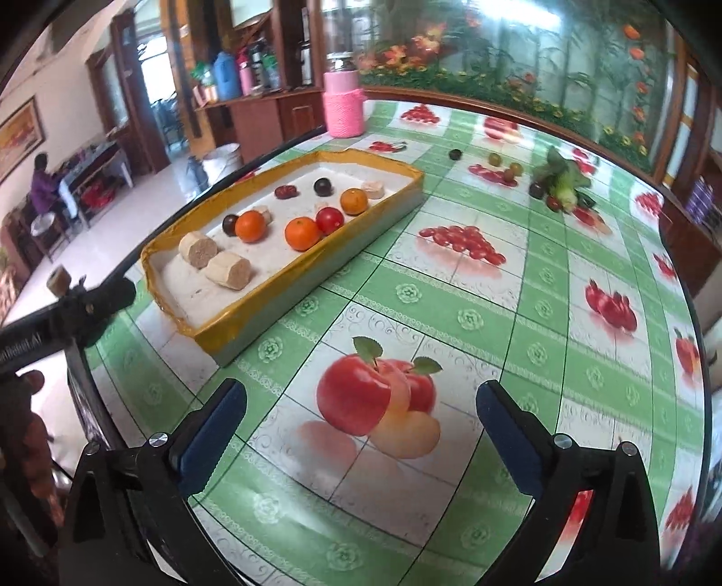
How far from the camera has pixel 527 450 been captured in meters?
0.062

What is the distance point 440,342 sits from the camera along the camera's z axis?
0.204 m

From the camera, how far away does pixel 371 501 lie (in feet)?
0.447

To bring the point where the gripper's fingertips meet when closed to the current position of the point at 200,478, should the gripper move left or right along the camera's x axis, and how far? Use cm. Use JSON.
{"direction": "left", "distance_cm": 4.9}

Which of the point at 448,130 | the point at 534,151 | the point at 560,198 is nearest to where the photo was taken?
the point at 560,198

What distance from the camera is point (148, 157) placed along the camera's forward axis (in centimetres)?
243.2

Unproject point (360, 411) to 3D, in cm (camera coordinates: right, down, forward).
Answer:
(0.1, 7.3, 17.4)

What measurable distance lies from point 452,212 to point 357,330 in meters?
0.197

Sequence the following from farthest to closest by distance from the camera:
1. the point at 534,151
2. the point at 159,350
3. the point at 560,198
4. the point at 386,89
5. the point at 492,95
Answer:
the point at 386,89
the point at 492,95
the point at 534,151
the point at 560,198
the point at 159,350

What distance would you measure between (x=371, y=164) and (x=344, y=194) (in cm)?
7.7

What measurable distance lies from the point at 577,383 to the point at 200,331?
0.950 feet

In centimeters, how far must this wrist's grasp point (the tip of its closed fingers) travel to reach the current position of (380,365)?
6.6

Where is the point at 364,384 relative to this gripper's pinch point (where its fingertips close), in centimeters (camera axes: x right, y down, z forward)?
(0.3, 2.1, 5.6)

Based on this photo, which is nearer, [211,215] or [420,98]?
[211,215]

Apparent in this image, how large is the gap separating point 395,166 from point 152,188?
10.869 ft

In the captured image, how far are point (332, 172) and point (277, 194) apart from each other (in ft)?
0.317

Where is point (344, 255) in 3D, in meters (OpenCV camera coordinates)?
(-0.012, -0.040, 0.242)

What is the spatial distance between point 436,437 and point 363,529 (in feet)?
0.250

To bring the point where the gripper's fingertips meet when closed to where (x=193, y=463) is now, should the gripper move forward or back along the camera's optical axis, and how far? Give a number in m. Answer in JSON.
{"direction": "back", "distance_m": 0.069}

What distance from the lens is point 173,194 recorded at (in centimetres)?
209.0

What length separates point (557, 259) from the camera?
0.258 m

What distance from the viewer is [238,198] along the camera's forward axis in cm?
31.7

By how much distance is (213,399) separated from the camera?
8.4 centimetres

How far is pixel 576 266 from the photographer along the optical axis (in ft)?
0.825

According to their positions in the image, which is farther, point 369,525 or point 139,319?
point 139,319

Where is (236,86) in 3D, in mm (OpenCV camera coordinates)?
(-756, -1329, 1212)
